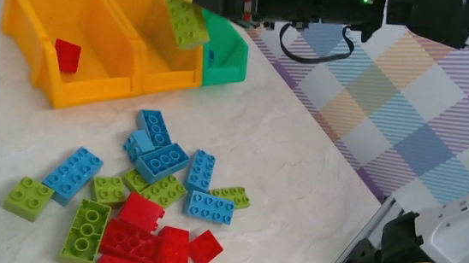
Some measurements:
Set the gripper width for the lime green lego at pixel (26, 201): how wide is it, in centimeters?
roughly 3.3 centimeters
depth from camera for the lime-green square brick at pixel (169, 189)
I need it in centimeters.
Approximately 43.3 centimeters.
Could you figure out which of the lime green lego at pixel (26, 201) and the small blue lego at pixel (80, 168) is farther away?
the small blue lego
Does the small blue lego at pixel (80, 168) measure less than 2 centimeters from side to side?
No
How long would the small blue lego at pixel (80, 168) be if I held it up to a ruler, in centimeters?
That's around 6.2 centimeters.
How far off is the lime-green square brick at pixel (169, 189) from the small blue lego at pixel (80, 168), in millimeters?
That's roughly 111 millimeters.
